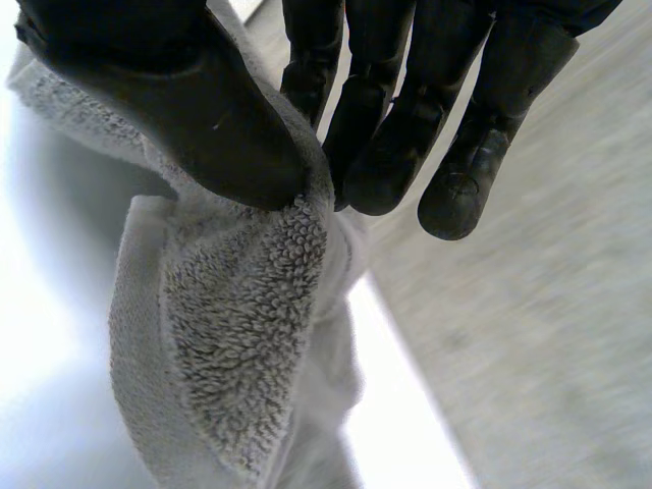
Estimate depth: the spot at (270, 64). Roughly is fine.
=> ~822 millimeters.
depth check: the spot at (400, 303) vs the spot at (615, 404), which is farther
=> The spot at (400, 303).
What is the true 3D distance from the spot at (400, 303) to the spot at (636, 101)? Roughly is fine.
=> ~374 millimeters.
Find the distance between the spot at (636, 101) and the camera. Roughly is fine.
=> ~454 millimeters.
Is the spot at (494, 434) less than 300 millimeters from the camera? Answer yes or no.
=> No.
